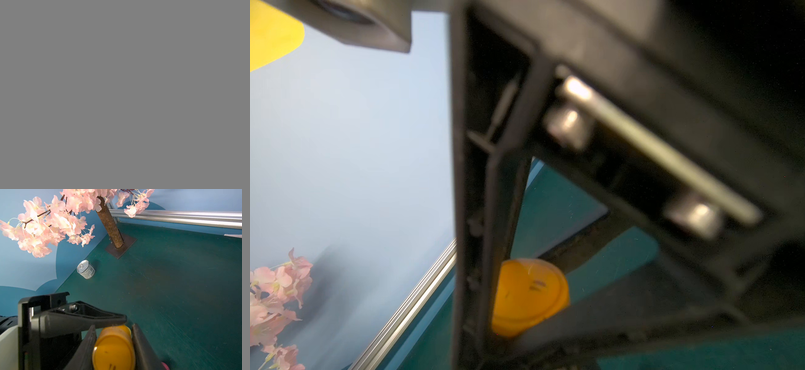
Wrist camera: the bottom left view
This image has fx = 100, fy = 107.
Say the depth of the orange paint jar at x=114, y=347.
7.3 cm

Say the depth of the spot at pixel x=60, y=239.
31.5 cm

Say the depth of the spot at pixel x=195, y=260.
37.5 cm

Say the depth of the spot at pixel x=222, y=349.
25.7 cm

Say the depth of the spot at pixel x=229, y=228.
36.2 cm

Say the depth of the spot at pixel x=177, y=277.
37.0 cm

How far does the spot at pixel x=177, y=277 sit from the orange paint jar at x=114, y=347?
36.1 cm

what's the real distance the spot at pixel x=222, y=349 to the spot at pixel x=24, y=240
57.2 cm

